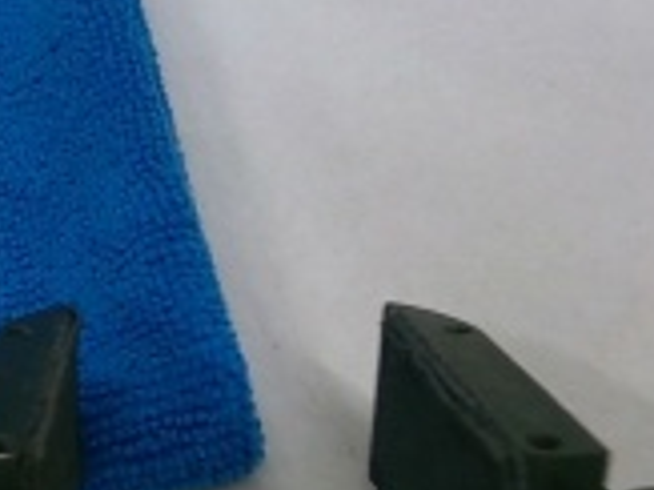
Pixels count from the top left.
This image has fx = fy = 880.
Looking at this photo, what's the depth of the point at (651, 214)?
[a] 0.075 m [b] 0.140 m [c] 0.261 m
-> [b]
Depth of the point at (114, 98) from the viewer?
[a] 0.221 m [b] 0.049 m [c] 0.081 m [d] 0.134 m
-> [d]
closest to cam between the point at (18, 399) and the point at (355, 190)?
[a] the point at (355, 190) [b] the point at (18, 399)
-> [b]
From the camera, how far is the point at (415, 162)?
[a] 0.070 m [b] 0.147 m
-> [b]
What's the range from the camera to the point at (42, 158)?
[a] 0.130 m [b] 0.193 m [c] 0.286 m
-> [a]
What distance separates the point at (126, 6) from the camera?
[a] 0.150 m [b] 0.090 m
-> [a]
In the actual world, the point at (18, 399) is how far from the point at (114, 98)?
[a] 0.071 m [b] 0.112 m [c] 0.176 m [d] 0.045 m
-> [a]
